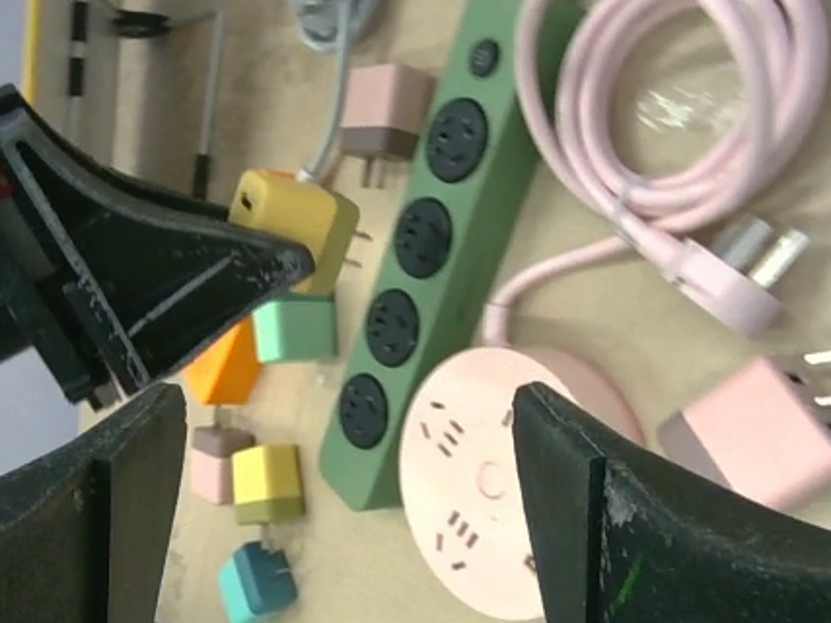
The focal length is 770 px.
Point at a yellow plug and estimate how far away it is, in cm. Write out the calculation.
Position in the image: (279, 205)
Opposite edges: (230, 210), (345, 253)
Size in pixels = sqrt((345 - 230)^2 + (253 - 210)^2) = 123 px
Physical size: about 4.9 cm
Distance from the camera = focal length * physical size / size in pixels = 770 * 4.9 / 123 = 30.7 cm
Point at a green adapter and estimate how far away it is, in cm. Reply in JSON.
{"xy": [473, 162], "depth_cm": 31.8}
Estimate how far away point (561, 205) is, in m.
0.320
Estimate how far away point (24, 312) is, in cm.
23.9
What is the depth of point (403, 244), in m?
0.351
